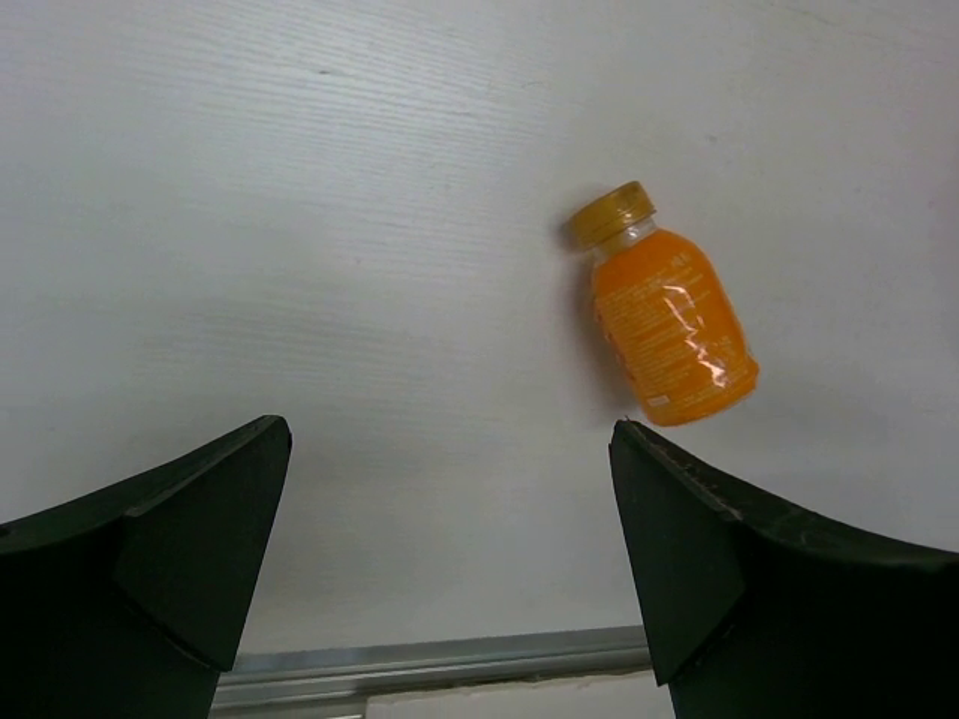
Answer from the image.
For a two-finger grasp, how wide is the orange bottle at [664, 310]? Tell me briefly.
About 6.0 cm.
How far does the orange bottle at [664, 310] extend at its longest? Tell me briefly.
Somewhere around 12.0 cm.
